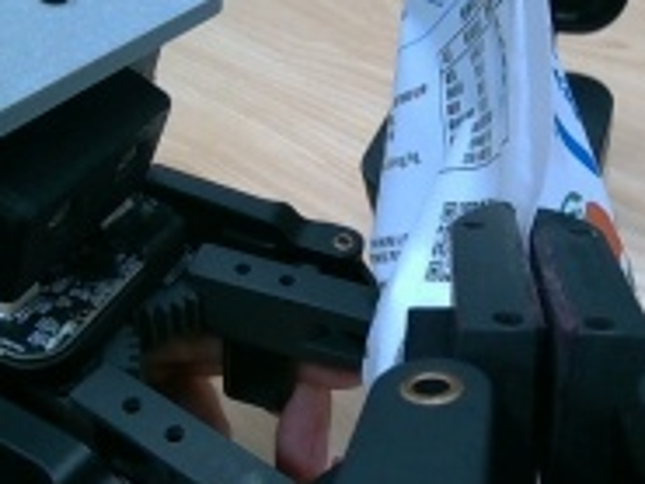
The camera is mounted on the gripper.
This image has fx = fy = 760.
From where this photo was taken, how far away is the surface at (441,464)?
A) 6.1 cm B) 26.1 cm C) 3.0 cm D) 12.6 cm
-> A
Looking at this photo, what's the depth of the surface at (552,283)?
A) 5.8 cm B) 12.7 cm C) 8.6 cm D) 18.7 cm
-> C
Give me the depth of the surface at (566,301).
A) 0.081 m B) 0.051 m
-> A
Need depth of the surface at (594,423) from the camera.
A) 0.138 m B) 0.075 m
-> B
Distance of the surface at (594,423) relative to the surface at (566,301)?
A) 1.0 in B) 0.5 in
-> B
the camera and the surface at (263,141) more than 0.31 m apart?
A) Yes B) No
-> A
